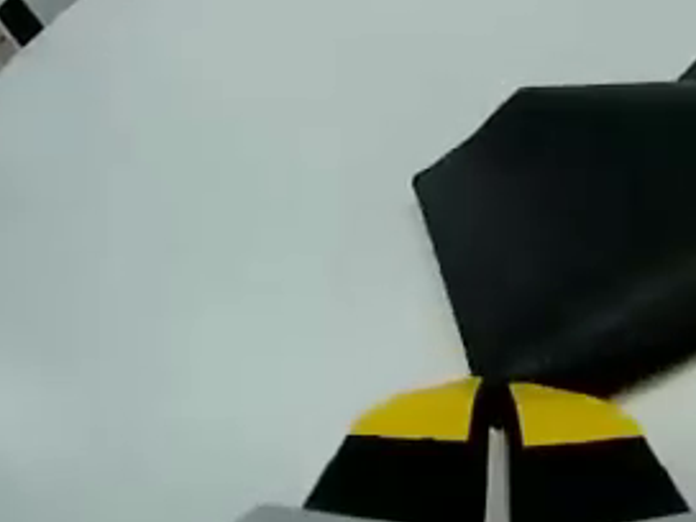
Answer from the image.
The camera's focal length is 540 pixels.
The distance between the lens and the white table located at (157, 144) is 385mm.
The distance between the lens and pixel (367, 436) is 98mm.
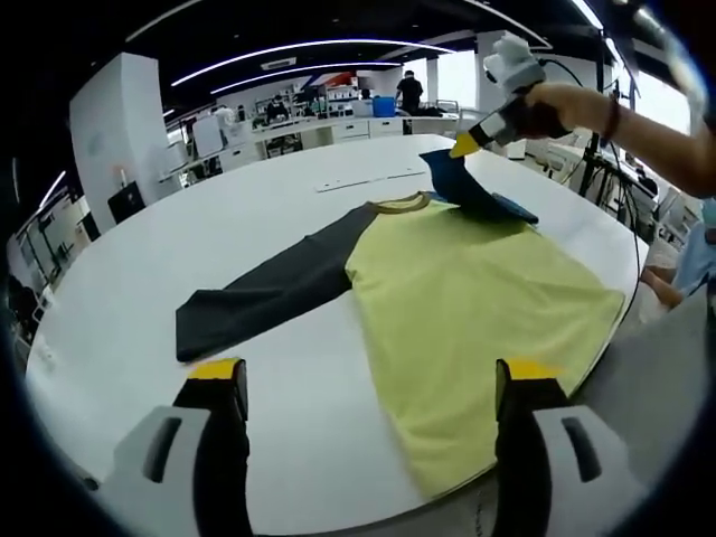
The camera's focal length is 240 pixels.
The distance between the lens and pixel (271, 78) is 4157mm.
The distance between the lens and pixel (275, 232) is 423mm.
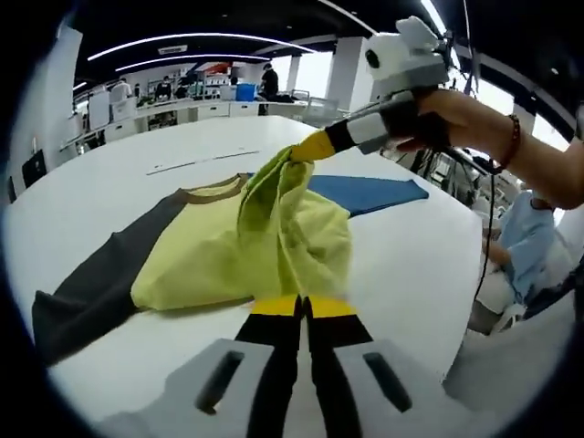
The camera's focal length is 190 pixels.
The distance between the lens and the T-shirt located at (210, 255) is 168mm.
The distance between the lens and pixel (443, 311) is 170mm.
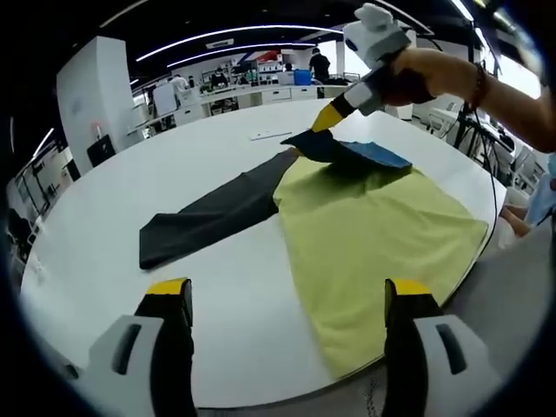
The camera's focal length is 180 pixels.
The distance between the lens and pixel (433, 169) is 357mm.
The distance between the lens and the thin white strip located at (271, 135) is 555mm.
